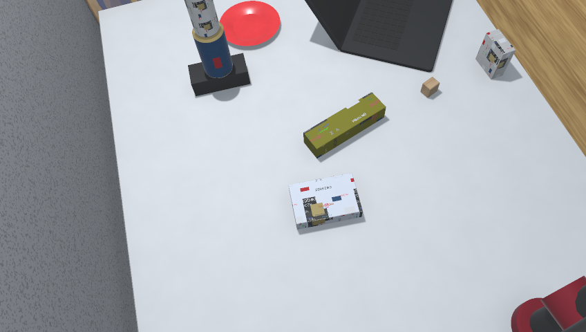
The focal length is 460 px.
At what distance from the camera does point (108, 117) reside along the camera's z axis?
1.127 metres

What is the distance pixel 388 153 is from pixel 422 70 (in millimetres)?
241

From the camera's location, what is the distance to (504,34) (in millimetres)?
1200

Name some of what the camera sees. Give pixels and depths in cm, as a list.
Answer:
- plate [250,23]: 119.1 cm
- box [325,200]: 91.4 cm
- can [214,53]: 98.3 cm

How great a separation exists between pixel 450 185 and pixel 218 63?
1.820 ft

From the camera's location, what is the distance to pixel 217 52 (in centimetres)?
98.5

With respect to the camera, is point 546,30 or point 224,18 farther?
point 224,18

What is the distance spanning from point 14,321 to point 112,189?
50.8 centimetres

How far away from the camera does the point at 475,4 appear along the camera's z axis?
1181mm

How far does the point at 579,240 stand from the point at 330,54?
0.659 metres

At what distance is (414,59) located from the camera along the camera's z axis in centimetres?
109.3

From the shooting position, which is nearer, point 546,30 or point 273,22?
point 546,30

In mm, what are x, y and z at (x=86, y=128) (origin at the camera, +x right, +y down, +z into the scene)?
(-421, -77, 949)

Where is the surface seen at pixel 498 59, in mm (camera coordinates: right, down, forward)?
(449, -232, 1015)

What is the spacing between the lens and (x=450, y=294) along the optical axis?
0.845 metres

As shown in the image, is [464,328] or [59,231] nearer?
[59,231]

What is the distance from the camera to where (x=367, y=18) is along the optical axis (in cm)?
116.4

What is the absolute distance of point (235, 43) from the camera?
1.144 metres
